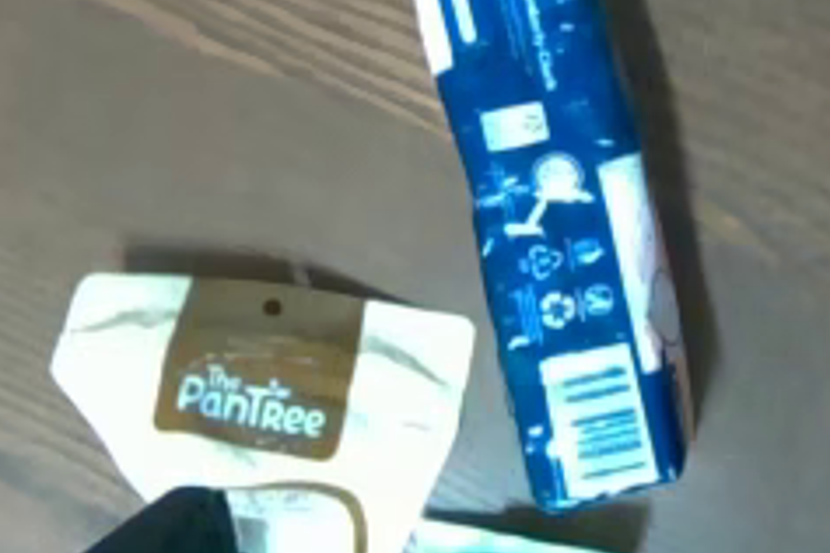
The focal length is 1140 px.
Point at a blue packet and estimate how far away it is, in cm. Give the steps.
Position in the image: (516, 43)
Edge pixels: (462, 146), (628, 106)
Apparent span = sqrt((628 - 462)**2 + (146 - 106)**2) = 171 px
Physical span ~ 6.1 cm
Depth = focal length * physical span / apparent span = 1140 * 6.1 / 171 = 40.7 cm
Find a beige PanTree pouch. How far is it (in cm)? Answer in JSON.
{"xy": [260, 390], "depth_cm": 42.4}
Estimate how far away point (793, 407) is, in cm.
44.2
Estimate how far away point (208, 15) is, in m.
0.493
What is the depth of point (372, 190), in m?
0.473
